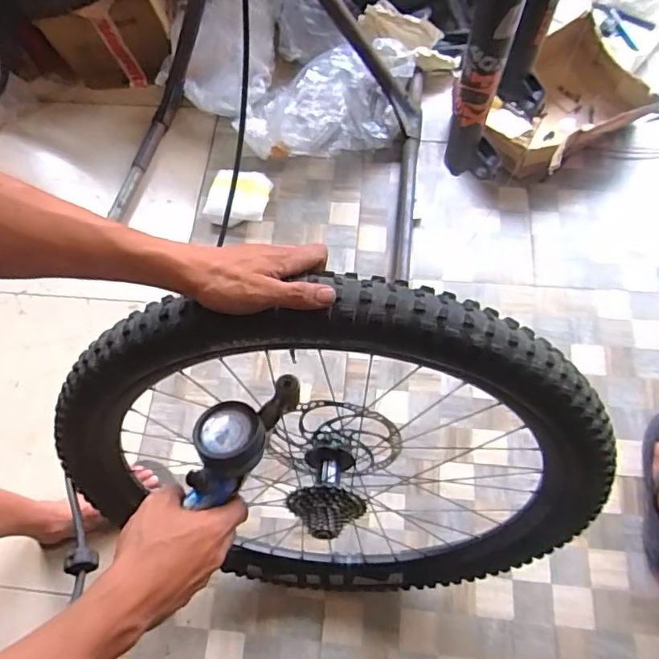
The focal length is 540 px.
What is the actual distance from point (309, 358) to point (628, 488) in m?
0.665

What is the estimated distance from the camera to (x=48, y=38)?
1376 mm

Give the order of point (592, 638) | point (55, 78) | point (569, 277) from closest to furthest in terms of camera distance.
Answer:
point (592, 638)
point (569, 277)
point (55, 78)

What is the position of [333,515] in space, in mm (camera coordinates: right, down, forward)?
(4, 231, 669)

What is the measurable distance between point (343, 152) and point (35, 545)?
1.083 m

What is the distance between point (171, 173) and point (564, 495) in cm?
119.9

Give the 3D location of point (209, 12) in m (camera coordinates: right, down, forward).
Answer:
(-0.320, -0.844, 1.434)

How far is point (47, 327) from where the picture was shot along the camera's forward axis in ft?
3.999

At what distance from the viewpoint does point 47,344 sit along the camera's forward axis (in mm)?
1204

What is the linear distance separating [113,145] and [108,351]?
1.221 m

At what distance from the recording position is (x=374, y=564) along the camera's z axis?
0.911 metres

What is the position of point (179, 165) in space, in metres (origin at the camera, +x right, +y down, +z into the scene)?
(-0.394, -0.429, 1.414)

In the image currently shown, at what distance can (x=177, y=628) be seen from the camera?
3.147 ft

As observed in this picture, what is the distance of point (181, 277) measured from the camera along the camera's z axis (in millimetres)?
432

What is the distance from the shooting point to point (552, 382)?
504mm

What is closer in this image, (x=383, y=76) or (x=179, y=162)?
(x=383, y=76)

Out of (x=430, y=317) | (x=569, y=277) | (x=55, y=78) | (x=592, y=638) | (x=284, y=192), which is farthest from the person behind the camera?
(x=55, y=78)

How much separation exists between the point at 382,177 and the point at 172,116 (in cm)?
57.0

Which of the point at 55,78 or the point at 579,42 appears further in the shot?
the point at 55,78

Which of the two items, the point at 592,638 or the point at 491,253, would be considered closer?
the point at 592,638

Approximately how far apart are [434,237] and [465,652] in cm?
83.4

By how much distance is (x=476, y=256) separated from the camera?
4.074 ft

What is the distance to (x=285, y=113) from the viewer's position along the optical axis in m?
1.331
